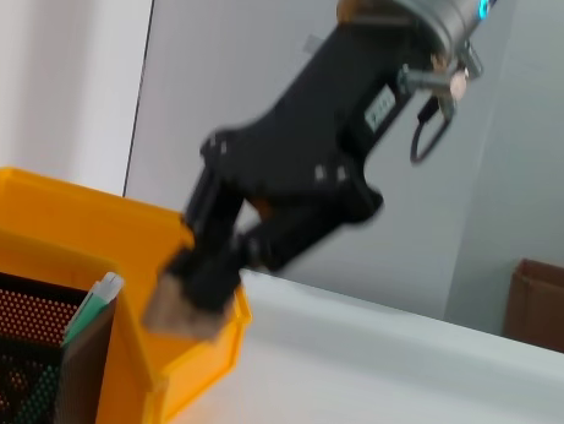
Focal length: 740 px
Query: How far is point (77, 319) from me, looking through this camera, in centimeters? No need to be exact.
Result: approx. 36 centimeters
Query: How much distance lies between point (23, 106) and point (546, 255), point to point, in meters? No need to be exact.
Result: approx. 2.43 meters
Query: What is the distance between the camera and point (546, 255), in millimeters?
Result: approx. 2759 millimeters
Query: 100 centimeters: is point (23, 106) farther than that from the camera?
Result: no
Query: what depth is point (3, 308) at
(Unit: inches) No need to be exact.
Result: approx. 15 inches
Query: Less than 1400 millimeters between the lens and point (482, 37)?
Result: yes
